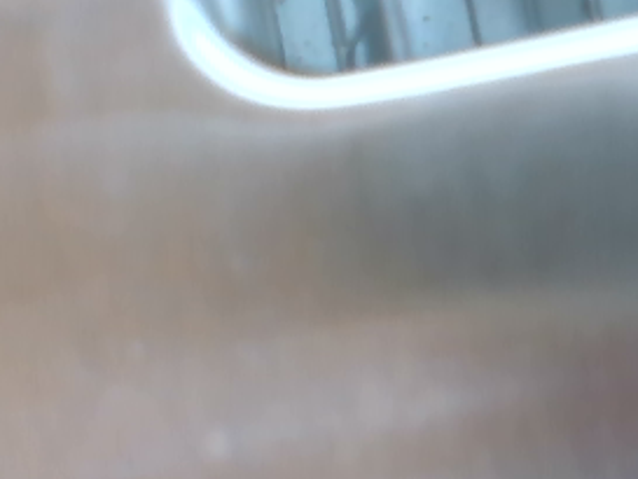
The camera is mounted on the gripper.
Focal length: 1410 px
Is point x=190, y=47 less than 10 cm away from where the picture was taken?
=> Yes.
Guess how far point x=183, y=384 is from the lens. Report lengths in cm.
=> 6.1 cm.
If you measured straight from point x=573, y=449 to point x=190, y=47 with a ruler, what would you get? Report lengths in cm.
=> 2.4 cm.
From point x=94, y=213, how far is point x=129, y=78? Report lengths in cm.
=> 0.6 cm.
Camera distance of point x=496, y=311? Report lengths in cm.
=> 6.0 cm.
